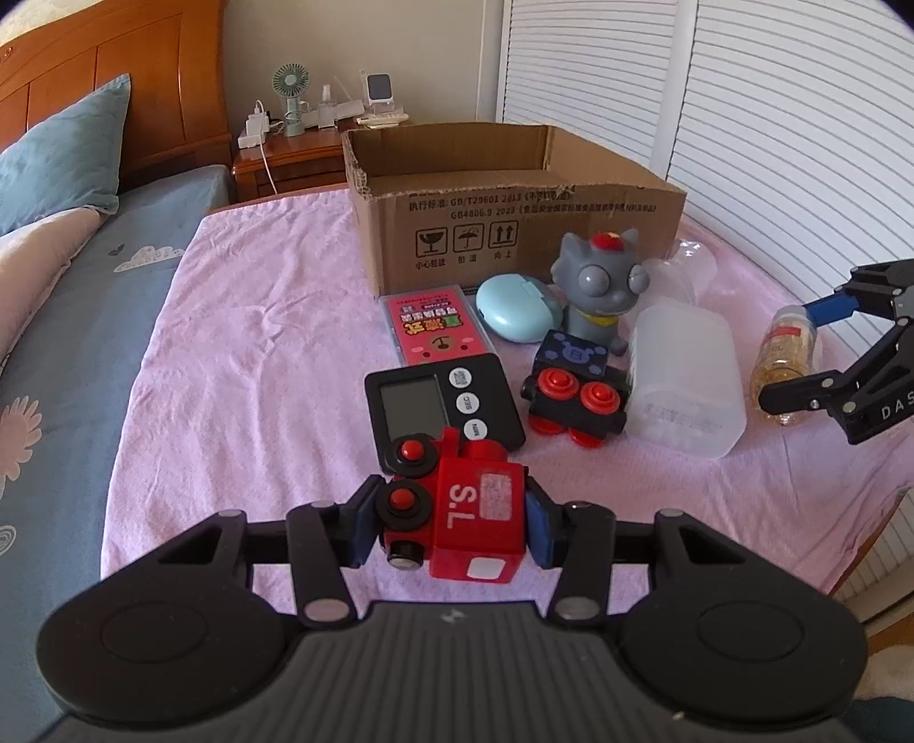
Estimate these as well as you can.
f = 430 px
If someone wrongly assumed the black timer and the red toy train were equally far from the camera, would they overestimate or underestimate how big the black timer is compared with the red toy train?
Options: underestimate | overestimate
Answer: underestimate
Rotate the picture 90 degrees anticlockwise: which edge, bottom or top, is the fan now closer to?
Options: top | bottom
Answer: bottom
For a time-of-flight sensor at the lens, would the fan or the red toy train return its echo later? Answer the fan or the red toy train.
Options: the red toy train | the fan
Answer: the fan
If my eyes are on the black toy train car and I'm where the camera is, should I glance left or right to spot the fan?
Options: right | left
Answer: left
Which image direction, left or right, takes a centred tool away from the white container seen at (686, 378)?
Options: left | right
Answer: left
